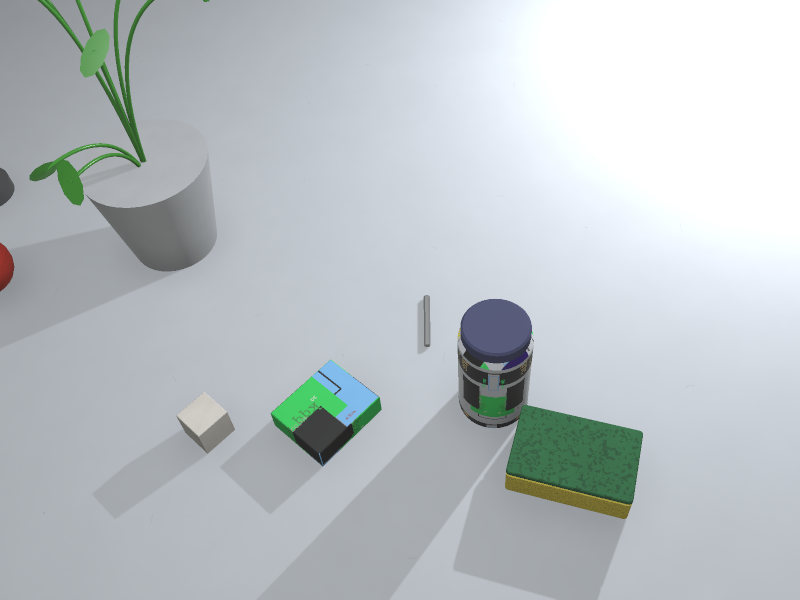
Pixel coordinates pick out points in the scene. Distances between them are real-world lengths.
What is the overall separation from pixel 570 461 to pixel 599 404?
0.321ft

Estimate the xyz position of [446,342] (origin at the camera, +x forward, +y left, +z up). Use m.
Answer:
(0.869, -0.049, -0.045)

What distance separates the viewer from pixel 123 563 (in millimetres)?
743

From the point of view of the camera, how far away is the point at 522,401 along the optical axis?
77.8 cm

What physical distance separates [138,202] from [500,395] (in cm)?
42.2

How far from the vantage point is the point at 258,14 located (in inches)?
50.34

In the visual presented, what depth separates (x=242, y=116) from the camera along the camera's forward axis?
1.126 meters

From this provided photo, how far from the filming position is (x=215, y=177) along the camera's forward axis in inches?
41.47

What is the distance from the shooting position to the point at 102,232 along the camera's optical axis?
1.006m

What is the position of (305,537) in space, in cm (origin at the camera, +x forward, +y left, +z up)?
(74.6, 8.6, -21.7)

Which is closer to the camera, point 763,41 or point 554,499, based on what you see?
point 554,499

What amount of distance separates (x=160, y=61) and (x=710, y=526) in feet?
3.207

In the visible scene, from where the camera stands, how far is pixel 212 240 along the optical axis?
969 millimetres

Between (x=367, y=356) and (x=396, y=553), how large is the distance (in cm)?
21.6

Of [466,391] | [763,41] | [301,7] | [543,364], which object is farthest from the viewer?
[301,7]

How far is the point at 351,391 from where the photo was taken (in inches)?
31.84

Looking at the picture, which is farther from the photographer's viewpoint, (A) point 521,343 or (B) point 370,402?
(B) point 370,402

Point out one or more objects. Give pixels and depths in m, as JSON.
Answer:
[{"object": "jar", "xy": [494, 362], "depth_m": 0.710}, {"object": "block", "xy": [206, 422], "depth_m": 0.787}]
